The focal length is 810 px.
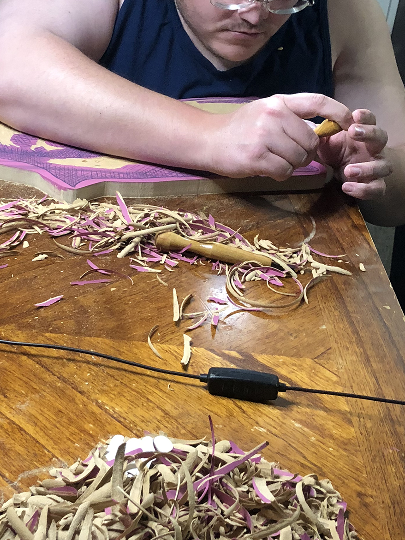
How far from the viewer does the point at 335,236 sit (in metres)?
1.14

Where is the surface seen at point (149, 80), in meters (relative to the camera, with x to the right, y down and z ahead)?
(-0.09, -0.33, 1.41)

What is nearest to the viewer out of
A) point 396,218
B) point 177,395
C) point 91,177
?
point 177,395

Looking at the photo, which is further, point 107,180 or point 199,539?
point 107,180

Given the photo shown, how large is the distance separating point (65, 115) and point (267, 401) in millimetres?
580

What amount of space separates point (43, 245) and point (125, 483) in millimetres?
424

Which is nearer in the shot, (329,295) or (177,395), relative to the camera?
(177,395)

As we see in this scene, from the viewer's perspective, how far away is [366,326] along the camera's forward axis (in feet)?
3.08

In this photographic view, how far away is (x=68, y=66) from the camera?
118 cm

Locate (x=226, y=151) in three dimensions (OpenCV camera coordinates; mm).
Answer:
(33, -169, 1151)

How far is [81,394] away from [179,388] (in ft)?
0.31

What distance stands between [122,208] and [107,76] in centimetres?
23

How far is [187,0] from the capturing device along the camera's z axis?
134 cm

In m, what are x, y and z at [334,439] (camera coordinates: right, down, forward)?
(0.12, 0.15, 0.76)

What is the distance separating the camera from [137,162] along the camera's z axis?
1192mm

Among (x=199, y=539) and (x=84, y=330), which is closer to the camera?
(x=199, y=539)

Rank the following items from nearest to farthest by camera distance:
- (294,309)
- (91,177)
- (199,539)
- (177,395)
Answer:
(199,539) < (177,395) < (294,309) < (91,177)

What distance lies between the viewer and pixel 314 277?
102 cm

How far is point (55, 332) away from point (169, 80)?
0.70 meters

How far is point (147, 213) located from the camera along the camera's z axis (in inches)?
42.8

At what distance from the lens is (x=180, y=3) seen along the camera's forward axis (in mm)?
1385

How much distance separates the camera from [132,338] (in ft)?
2.78

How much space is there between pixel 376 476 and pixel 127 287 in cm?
35
